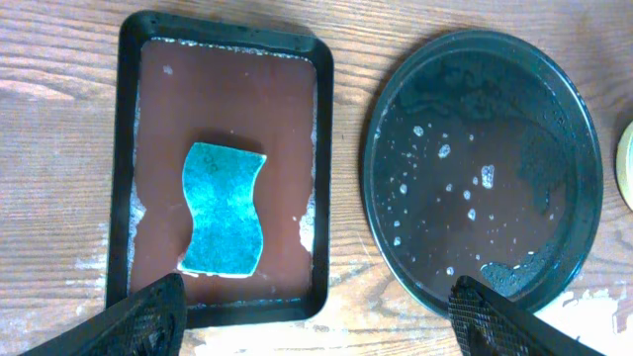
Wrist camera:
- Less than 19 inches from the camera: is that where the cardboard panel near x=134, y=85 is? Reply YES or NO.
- This photo doesn't show any cardboard panel.
- Distance from camera: which is greater, the surface at x=422, y=192 or the small brown tray near x=157, y=118? Tell me briefly.
- The surface at x=422, y=192 is more distant.
